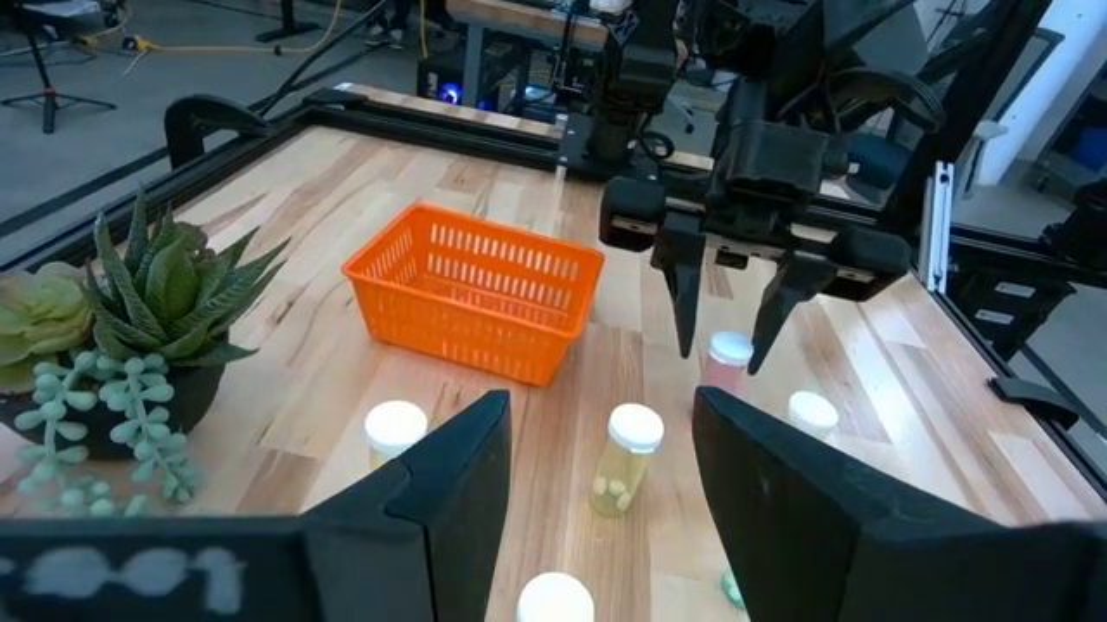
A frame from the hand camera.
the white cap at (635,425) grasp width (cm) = 2.6
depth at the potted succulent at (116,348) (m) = 0.232
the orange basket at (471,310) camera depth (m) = 0.332
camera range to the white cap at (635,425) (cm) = 27.0
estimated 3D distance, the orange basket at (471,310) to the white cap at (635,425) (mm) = 122
